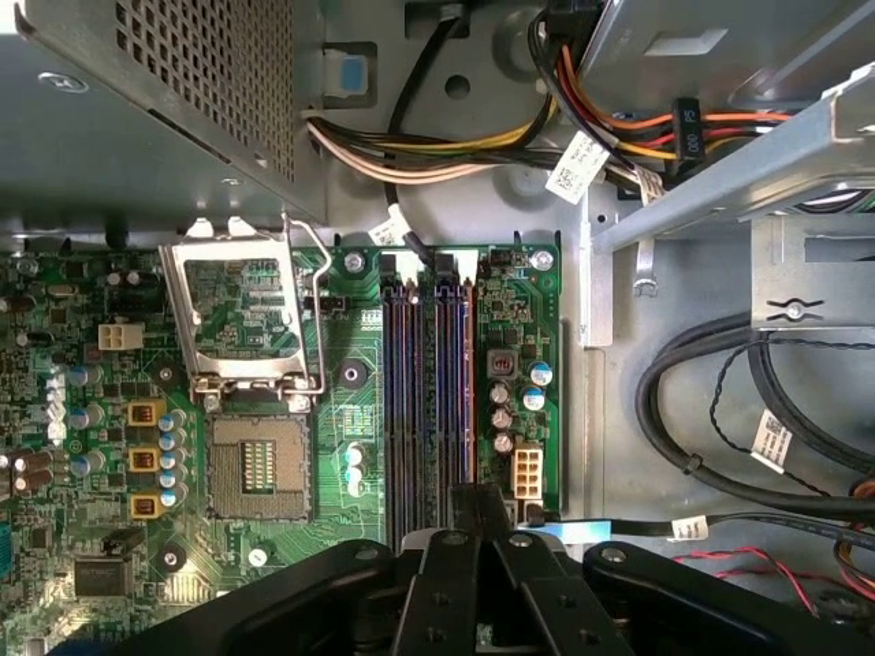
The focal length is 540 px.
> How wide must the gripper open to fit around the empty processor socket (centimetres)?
3.9 cm
